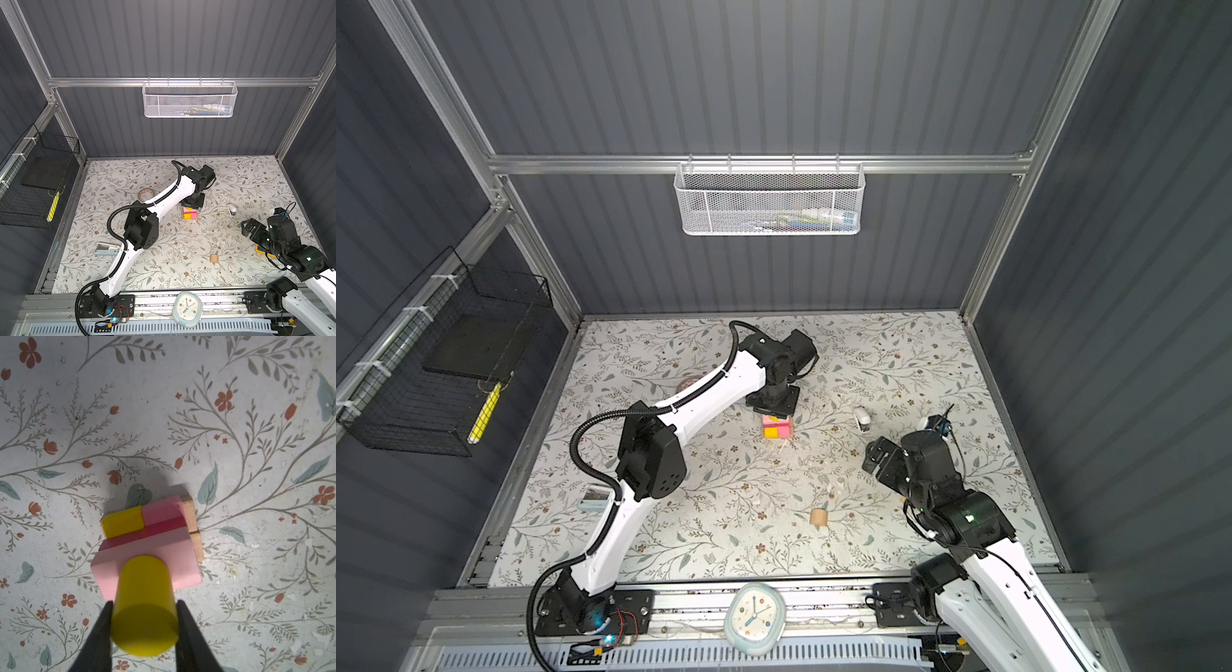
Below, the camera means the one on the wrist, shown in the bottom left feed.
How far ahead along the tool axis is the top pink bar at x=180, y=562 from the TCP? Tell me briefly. Something like 18 millimeters.
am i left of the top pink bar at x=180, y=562 yep
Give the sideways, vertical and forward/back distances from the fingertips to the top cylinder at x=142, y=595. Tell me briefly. It needs 0 millimeters right, 20 millimeters up and 6 millimeters back.
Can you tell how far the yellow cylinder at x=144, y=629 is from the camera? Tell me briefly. Roughly 78 millimeters from the viewpoint.
